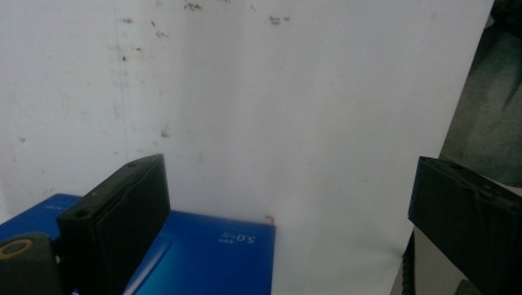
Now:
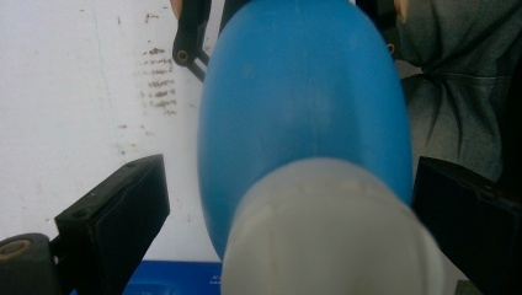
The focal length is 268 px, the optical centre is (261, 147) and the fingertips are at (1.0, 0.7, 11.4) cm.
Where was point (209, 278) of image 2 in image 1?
[219, 235]
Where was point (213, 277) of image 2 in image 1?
[223, 234]
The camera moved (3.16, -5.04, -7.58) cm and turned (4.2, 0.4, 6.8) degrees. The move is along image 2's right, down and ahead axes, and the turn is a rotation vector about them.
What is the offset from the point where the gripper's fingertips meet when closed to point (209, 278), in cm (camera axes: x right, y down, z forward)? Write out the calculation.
Same point in image 1: (219, 235)
Lens distortion: small
With the camera's turn undone = (219, 235) rotated by (-4.2, -0.4, -6.8) degrees = (228, 262)
Shift in x = 228 - 209 = 19 px
Pixels from centre = 228 - 261 = -33 px
Depth = (focal length × move right - pixels from centre × move ahead) / shift = (268 × 3.16 - (-33) × (-7.58)) / 19 = (846.88 - 250.14) / 19 = 596.74 / 19 = 31.4 cm
Right of the camera = (x - centre x) × depth / focal length = (209 - 261) × 31.4 / 268 = -6.1 cm
Down from the camera = (y - centre y) × depth / focal length = (278 - 147) × 31.4 / 268 = 15.3 cm
Offset = (right, down, depth) - fingertips = (-6.1, 15.3, 31.4) - (1.0, 0.7, 11.4) = (-7.1, 14.6, 20.0) cm
If I closed now, would that point be between the fingertips? no
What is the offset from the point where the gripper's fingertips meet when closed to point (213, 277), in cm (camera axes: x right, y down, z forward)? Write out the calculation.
Same point in image 1: (223, 234)
Lens distortion: small
With the camera's turn undone = (223, 234) rotated by (-4.2, -0.4, -6.8) degrees = (232, 260)
Shift in x = 232 - 213 = 19 px
Pixels from centre = 232 - 261 = -29 px
Depth = (focal length × move right - pixels from centre × move ahead) / shift = (268 × 3.16 - (-29) × (-7.58)) / 19 = (846.88 - 219.82) / 19 = 627.06 / 19 = 33.0 cm
Right of the camera = (x - centre x) × depth / focal length = (213 - 261) × 33.0 / 268 = -5.9 cm
Down from the camera = (y - centre y) × depth / focal length = (277 - 147) × 33.0 / 268 = 16.0 cm
Offset = (right, down, depth) - fingertips = (-5.9, 16.0, 33.0) - (1.0, 0.7, 11.4) = (-6.9, 15.3, 21.6) cm
If I closed now, would that point be between the fingertips? no
